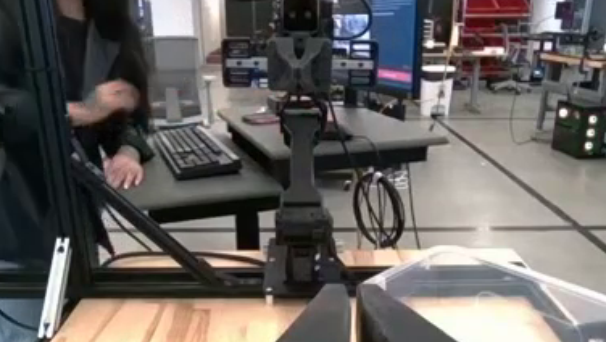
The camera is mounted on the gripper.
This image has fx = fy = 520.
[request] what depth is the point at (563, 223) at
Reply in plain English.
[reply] About 3.26m from the camera.
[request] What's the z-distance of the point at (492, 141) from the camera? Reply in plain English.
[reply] 5.14m, roughly.
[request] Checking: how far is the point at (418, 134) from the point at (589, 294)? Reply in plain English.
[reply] Best guess: 0.80m.
